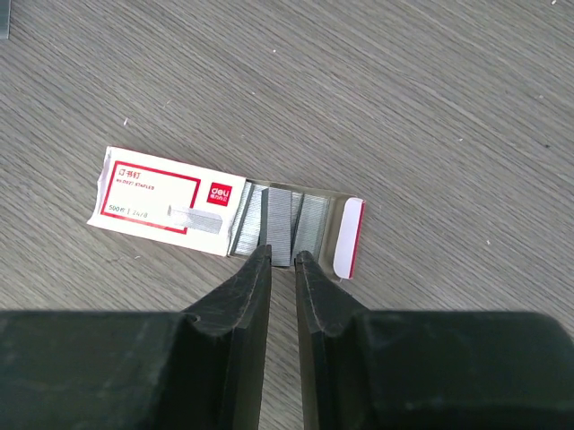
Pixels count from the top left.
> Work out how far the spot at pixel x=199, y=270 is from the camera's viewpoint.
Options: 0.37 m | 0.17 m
0.17 m
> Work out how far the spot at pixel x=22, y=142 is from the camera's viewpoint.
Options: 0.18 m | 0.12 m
0.18 m
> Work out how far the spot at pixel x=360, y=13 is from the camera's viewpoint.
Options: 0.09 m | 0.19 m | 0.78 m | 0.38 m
0.19 m
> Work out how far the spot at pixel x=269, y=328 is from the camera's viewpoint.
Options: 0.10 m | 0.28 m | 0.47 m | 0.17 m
0.17 m
